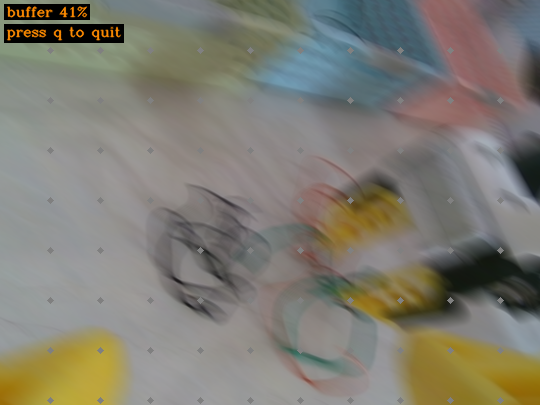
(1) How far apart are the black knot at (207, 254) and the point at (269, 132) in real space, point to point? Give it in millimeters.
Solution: 132 mm.
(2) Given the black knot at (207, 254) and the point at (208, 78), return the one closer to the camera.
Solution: The black knot at (207, 254).
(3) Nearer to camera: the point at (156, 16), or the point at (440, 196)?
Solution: The point at (440, 196).
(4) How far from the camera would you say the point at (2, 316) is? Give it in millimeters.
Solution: 174 mm.
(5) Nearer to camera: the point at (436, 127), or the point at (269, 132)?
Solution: The point at (269, 132).
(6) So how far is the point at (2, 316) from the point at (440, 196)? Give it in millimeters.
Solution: 201 mm.
